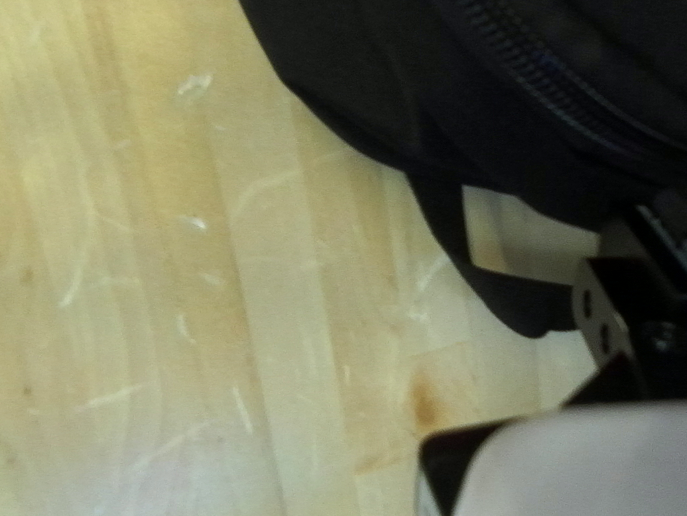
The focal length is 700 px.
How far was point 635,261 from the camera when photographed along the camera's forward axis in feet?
0.440

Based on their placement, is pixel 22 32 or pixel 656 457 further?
pixel 22 32

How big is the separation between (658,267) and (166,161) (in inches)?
6.01

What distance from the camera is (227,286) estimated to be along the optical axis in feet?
0.779

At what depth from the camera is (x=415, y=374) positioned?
0.268 meters

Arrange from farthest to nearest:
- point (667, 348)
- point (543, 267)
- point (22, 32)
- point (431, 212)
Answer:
point (543, 267)
point (431, 212)
point (22, 32)
point (667, 348)

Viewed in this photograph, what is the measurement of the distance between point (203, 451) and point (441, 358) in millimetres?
94

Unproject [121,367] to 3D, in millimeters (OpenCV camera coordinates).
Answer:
(-73, 36, 234)

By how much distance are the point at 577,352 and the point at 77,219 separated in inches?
7.86

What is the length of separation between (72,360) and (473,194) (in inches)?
5.86

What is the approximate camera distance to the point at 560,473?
0.072 metres

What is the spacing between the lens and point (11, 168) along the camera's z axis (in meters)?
0.210

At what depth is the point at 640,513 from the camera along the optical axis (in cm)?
6.7

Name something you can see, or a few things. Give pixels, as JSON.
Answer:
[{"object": "curved zip", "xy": [547, 85]}]

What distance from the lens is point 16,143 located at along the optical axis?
8.20 inches

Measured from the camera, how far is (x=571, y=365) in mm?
289

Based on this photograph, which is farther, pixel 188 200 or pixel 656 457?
pixel 188 200

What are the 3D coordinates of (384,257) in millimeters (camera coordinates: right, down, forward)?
(15, 0, 252)
